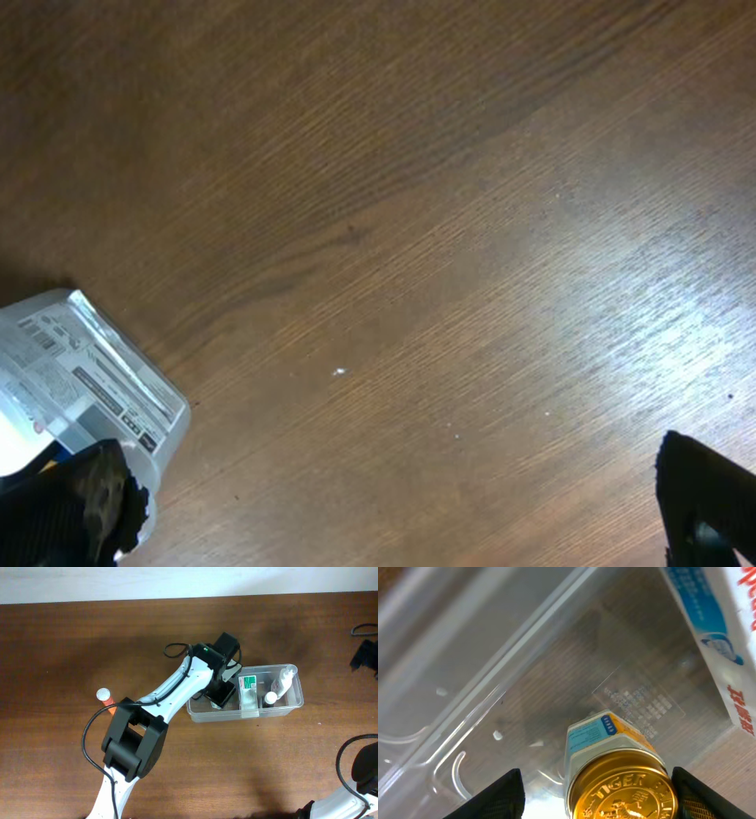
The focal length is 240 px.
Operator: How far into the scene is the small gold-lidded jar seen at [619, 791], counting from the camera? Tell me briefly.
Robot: 80 millimeters or so.
